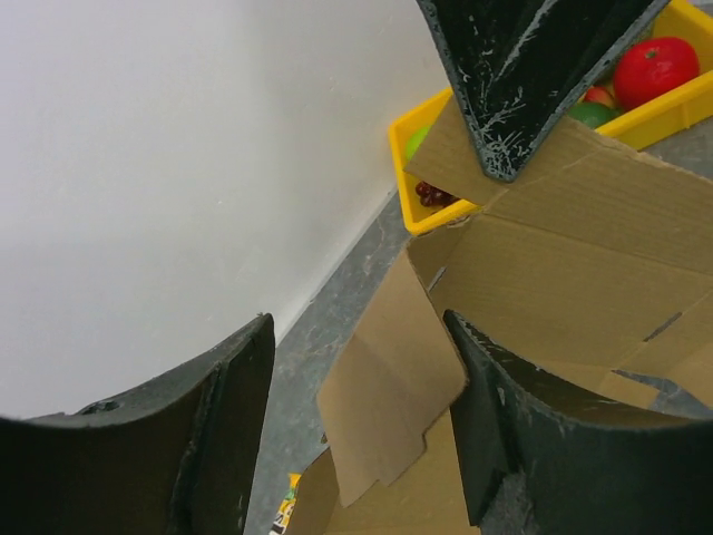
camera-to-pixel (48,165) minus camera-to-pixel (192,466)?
389mm

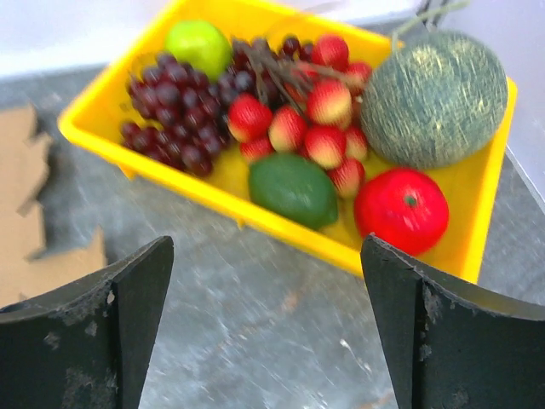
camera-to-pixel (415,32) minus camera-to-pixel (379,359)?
195mm

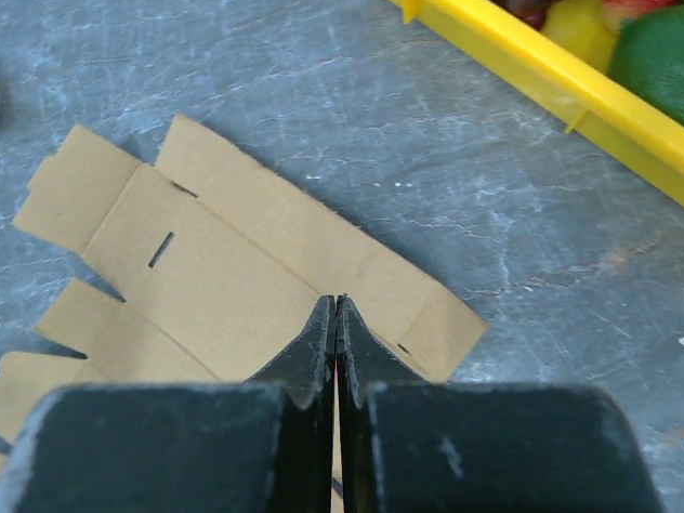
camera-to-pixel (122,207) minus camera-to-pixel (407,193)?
43mm

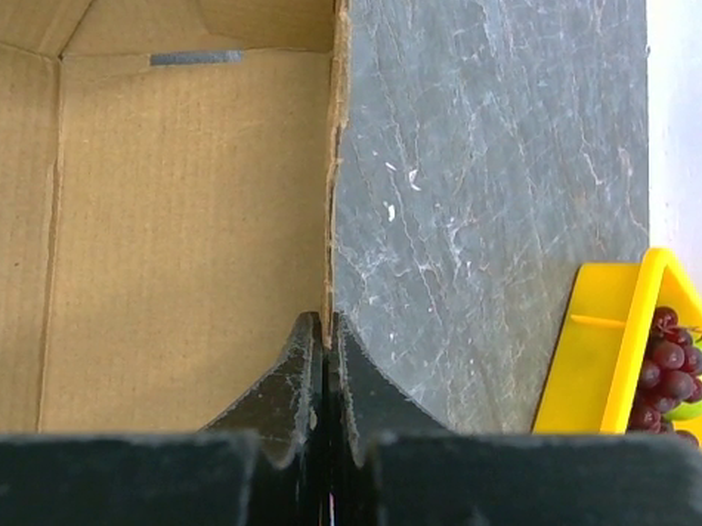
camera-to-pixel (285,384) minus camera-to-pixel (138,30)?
-85mm

